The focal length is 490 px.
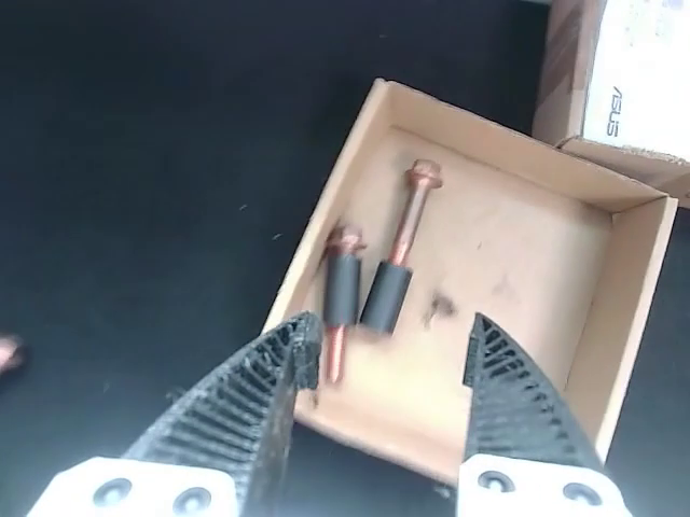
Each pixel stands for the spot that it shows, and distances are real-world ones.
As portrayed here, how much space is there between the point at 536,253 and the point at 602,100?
85mm

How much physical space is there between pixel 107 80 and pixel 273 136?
110 millimetres

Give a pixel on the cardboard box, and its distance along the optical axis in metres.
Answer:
(491, 145), 0.264 metres

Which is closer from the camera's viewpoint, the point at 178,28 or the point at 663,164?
the point at 663,164

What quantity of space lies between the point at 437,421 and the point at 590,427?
72 millimetres

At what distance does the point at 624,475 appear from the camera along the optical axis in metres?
0.25

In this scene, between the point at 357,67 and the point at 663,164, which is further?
the point at 357,67

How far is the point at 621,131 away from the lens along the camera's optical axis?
0.24m

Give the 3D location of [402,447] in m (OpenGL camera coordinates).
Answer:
(0.030, -0.094, -0.237)

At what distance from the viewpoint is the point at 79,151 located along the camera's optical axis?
29.4 cm

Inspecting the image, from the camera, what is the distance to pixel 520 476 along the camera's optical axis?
77 millimetres

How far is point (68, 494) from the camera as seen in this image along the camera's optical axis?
7.3 centimetres

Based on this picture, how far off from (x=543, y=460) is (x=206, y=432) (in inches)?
2.32

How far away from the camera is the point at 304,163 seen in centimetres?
29.1

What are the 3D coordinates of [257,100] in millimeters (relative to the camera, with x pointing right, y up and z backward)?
(-51, 93, -299)

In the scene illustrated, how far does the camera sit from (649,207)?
254 mm

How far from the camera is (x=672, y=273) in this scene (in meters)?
0.27
